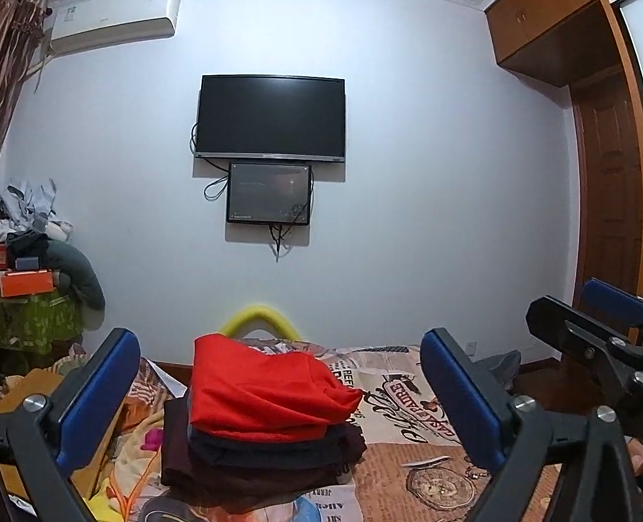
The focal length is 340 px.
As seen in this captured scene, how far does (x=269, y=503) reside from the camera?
437mm

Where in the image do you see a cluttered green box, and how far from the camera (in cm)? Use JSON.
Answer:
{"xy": [29, 321], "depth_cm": 106.8}

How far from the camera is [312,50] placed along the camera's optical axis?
1554 mm

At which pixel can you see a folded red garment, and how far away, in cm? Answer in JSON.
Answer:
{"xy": [268, 395], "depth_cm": 45.2}

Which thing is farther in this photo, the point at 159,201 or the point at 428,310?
the point at 428,310

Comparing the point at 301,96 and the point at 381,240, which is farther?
the point at 381,240

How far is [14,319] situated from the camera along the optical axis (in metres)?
1.044

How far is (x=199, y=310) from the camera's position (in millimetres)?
1641

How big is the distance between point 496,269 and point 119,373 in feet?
6.914

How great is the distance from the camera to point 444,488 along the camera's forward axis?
1.526ft

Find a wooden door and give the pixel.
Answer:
(609, 211)

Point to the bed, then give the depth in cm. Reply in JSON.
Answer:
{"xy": [416, 502], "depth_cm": 42.8}

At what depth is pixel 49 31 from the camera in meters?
1.237

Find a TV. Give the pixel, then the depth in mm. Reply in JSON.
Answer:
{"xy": [271, 118], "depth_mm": 1503}

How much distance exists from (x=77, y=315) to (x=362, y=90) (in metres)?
1.971

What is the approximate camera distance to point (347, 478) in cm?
50.4

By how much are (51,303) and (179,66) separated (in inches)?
54.77

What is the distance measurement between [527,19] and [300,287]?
2023mm

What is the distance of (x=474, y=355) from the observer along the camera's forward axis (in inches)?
75.80

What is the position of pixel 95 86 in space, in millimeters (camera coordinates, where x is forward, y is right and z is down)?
(1393, -1250, -978)

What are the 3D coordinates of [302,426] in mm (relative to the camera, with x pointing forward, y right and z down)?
(444, -21, 239)

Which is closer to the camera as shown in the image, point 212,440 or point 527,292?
point 212,440
